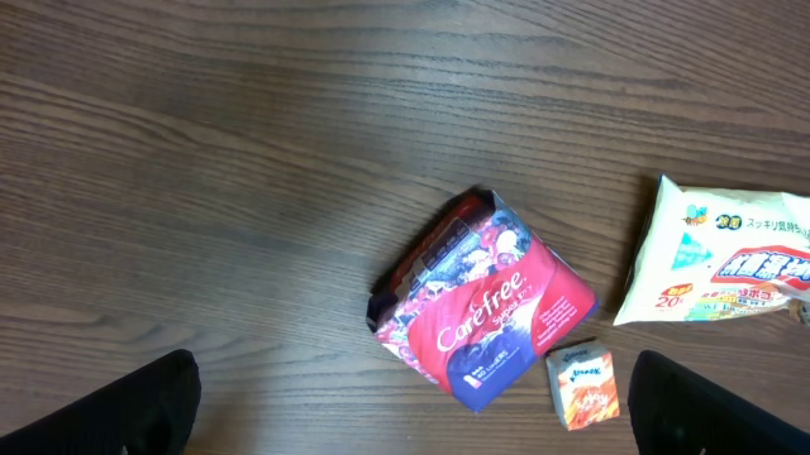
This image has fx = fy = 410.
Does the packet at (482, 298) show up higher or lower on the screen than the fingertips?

In the 2D image, the packet at (482, 298) appears higher than the fingertips.

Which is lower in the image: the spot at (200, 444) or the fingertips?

The spot at (200, 444) is lower in the image.

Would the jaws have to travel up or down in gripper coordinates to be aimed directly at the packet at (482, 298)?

You'd move down.

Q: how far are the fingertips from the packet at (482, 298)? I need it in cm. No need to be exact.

I estimate 18 centimetres.

